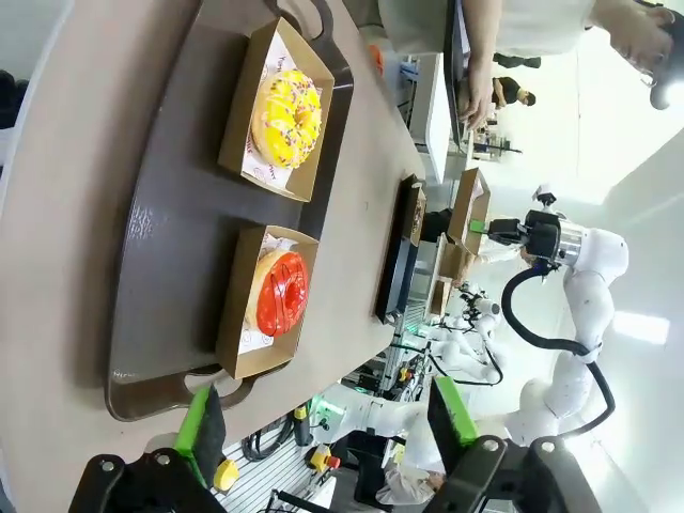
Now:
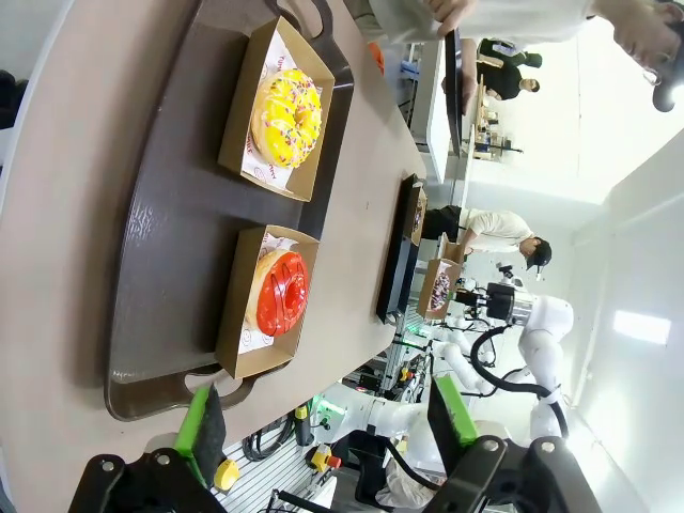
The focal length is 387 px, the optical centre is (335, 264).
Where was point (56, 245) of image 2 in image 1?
[56, 245]
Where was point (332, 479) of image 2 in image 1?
[332, 479]
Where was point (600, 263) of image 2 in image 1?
hidden
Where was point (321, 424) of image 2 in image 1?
[320, 425]
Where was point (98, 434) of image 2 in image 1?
[98, 434]
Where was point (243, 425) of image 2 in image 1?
[242, 426]
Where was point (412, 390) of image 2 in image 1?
[410, 390]
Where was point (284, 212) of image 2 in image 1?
[284, 212]
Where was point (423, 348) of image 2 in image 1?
[421, 350]
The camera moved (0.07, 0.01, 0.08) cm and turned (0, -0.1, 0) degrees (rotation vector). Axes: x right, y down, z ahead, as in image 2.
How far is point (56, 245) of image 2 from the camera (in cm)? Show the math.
Same point in image 1: (56, 245)
Lens distortion: too large to triangulate
Depth by eye ≈ 19.1 cm
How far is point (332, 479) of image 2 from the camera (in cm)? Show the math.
Same point in image 1: (332, 479)
Lens distortion: too large to triangulate
Depth by eye ≈ 131.5 cm
